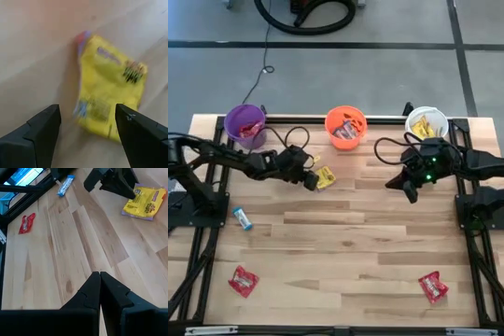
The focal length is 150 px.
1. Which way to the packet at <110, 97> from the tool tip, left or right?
Right, I think.
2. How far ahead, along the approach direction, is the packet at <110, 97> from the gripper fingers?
The packet at <110, 97>: 0.016 meters.
